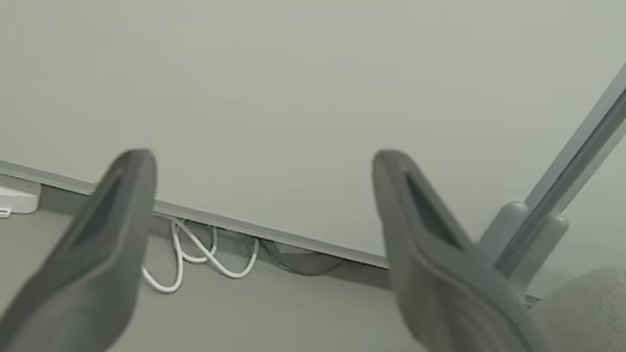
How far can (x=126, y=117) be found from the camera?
2.402 feet

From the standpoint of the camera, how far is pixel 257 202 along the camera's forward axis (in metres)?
0.84

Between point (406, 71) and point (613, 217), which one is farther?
point (613, 217)

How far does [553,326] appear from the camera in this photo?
2.181 ft

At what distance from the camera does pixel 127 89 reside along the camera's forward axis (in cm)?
70.8

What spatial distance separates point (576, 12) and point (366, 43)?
266 millimetres

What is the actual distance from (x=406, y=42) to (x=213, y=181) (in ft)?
1.04

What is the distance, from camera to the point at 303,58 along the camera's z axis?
71.6cm

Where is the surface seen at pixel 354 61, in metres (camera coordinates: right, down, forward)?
(0.053, -0.144, 0.728)

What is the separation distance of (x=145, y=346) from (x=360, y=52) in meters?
0.44

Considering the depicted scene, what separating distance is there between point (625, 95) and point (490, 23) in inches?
9.56

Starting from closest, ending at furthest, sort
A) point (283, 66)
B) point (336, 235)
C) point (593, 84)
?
1. point (283, 66)
2. point (593, 84)
3. point (336, 235)

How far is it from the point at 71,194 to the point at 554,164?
712 mm

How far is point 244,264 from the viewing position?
0.90m

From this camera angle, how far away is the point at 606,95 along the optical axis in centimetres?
80.8

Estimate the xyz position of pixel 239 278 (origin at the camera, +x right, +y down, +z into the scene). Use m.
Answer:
(-0.108, 0.150, 0.874)

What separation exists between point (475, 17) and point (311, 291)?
1.534 ft

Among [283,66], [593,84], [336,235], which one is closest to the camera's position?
[283,66]

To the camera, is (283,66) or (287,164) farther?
(287,164)

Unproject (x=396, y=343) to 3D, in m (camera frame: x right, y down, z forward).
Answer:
(0.124, 0.248, 0.902)

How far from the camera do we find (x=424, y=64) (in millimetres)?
743

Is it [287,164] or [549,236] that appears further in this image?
[549,236]

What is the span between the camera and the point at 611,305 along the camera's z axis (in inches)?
24.28
